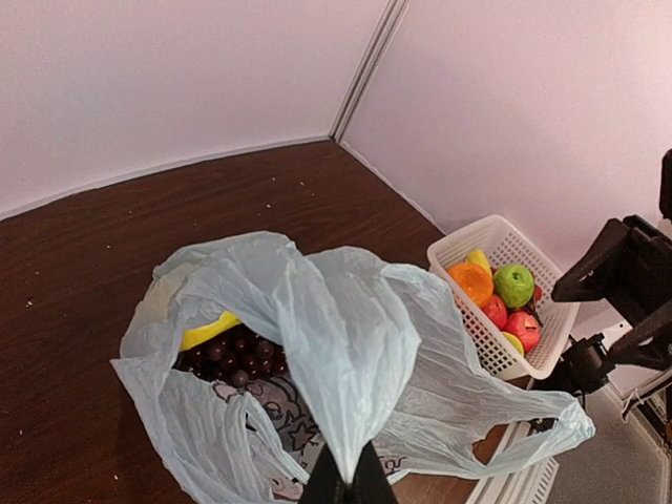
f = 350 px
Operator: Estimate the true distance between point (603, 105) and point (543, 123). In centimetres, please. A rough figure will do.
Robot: ~13 centimetres
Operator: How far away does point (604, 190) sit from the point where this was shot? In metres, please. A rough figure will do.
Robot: About 0.56 metres.
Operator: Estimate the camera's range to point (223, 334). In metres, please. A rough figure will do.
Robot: The camera is 0.34 metres from point (223, 334).
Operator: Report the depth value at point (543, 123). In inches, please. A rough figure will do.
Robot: The camera is 24 inches from point (543, 123).
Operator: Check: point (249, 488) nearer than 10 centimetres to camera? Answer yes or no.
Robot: no
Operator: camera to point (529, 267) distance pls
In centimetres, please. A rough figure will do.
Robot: Its depth is about 70 centimetres.
